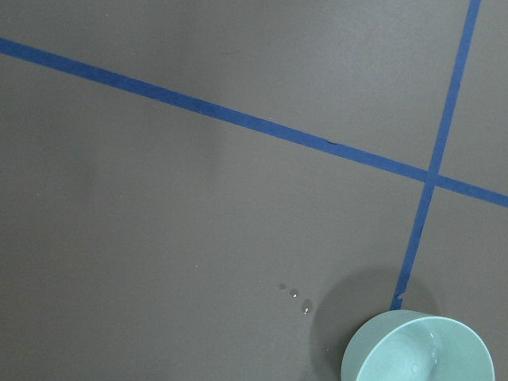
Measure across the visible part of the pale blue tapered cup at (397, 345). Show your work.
Real size ≈ 10.2 cm
Opposite edges: (348, 345), (485, 345)
Apparent size = 485 - 348 = 137 px
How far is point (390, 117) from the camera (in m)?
0.301
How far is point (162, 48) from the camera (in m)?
0.268
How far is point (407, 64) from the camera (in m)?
0.300
